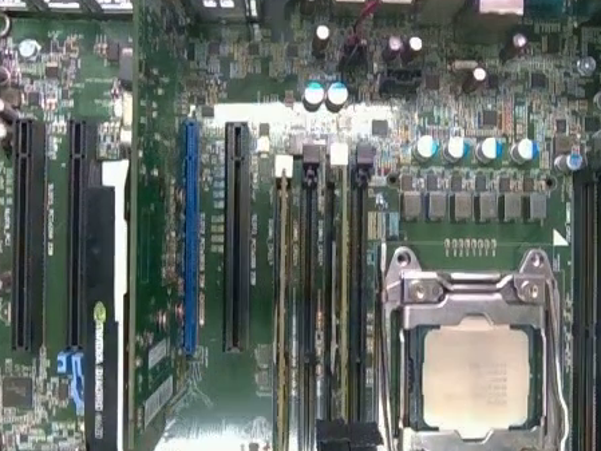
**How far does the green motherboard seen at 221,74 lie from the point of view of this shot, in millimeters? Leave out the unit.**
218

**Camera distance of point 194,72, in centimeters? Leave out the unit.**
21.8

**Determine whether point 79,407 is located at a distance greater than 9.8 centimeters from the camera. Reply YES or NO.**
YES.

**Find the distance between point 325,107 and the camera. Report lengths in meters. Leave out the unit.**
0.219

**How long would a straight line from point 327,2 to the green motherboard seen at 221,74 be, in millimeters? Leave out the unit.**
52

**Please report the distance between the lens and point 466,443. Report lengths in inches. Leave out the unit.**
8.2

